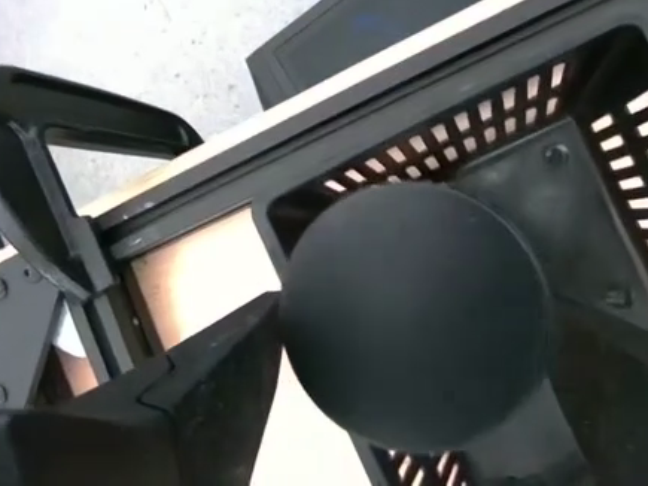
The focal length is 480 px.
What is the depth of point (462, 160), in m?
0.166
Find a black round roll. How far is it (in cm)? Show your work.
Location: (413, 304)
Edges: (280, 308), (546, 325)
Size in pixels = √((546 − 280)² + (325 − 308)²) = 267 px
Real size ≈ 5.4 cm
Distance from the camera = focal length × real size ÷ size in pixels = 480 × 5.4 ÷ 267 = 9.7 cm
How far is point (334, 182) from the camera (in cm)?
13.9
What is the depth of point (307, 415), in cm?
19.3
